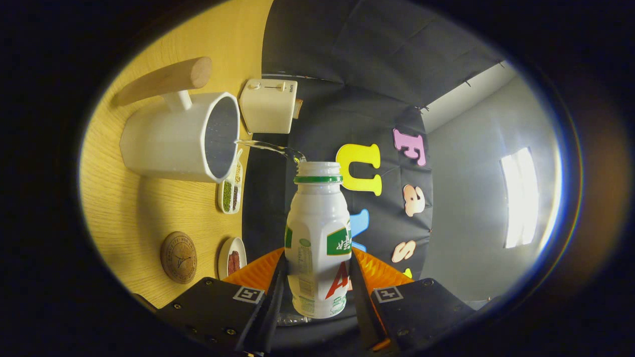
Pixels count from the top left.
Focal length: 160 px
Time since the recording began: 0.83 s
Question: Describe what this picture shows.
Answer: A fisheye view, turned on its side, shows a gripper and several items on a wooden table, with colourful letters on a dark surface behind and a pale wall at the right.

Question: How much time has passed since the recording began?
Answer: 0.83 s

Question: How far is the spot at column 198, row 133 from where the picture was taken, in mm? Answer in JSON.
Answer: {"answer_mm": 75}

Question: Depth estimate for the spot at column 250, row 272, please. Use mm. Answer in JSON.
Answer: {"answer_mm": 90}

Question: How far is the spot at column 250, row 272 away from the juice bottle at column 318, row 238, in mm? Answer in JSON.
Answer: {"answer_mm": 57}

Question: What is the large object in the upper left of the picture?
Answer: A white pot with a wooden handle

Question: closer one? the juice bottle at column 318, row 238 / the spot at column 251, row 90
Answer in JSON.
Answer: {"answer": "juice bottle at column 318, row 238"}

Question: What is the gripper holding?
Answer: It is holding a white bottle with green and red markings.

